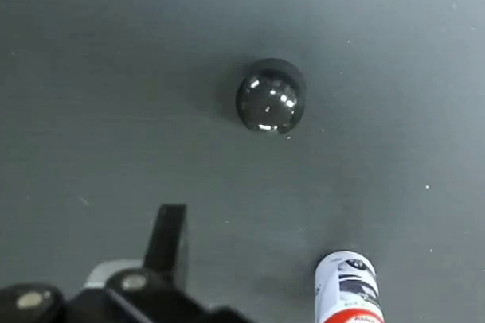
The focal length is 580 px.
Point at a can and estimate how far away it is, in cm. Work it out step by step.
Pixel: (350, 304)
Opposite edges: (315, 305), (378, 301)
Span in pixels = sqrt((378 - 315)^2 + (305 - 301)^2) = 63 px
Physical span: about 4.9 cm
Depth = focal length * physical span / span in pixels = 580 * 4.9 / 63 = 45.1 cm
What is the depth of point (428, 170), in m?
0.48
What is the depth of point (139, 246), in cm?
53.7
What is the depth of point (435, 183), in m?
0.48
